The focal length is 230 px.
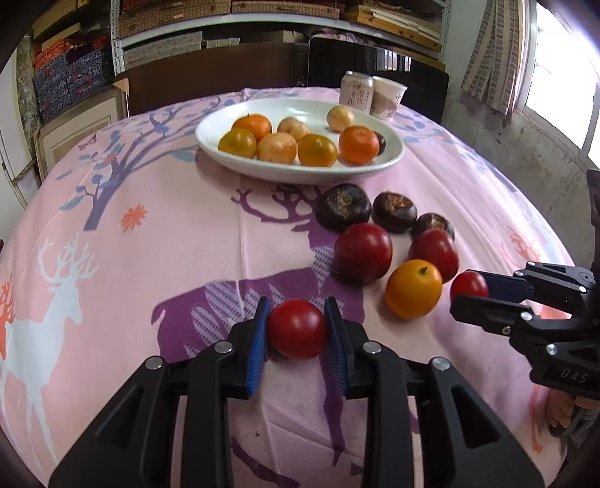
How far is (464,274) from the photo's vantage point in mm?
117

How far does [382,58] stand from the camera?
5.993 ft

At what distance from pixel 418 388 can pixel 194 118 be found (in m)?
0.453

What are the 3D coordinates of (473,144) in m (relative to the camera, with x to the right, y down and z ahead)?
(1.163, -0.677, 1.076)

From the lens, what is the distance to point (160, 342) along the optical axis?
114 mm

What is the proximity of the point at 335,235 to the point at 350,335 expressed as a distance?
0.101 metres

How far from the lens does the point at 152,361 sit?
6.4cm

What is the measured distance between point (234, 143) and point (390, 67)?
9.121 feet

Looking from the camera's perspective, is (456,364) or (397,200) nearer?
(456,364)

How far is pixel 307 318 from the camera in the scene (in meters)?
0.102

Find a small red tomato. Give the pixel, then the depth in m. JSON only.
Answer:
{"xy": [297, 329], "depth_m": 0.099}

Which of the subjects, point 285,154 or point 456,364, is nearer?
point 456,364

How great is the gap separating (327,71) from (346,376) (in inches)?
126.58

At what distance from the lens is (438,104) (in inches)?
42.31

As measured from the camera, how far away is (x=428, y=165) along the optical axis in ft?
0.912

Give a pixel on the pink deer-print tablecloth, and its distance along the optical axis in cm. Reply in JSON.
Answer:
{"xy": [150, 232], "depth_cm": 16.7}

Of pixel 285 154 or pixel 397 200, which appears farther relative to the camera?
pixel 285 154

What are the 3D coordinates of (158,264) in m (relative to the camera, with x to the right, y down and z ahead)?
(-0.102, 0.012, 0.149)

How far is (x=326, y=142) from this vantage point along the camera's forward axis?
0.200 metres
